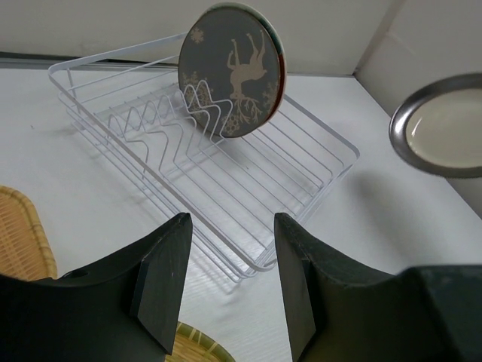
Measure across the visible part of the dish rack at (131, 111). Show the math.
Real size: about 49.5 cm
Edges: (93, 55), (304, 222)
Size in the image = sqrt((304 - 93)^2 + (222 - 55)^2) = 269 px
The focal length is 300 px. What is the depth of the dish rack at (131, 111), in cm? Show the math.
Depth = focal length * real size / size in the image = 300 * 49.5 / 269 = 55.2 cm
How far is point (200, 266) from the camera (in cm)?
41.5
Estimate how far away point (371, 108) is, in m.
0.86
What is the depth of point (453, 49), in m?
0.73
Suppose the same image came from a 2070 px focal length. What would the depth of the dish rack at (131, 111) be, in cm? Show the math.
Depth = focal length * real size / size in the image = 2070 * 49.5 / 269 = 380.9 cm
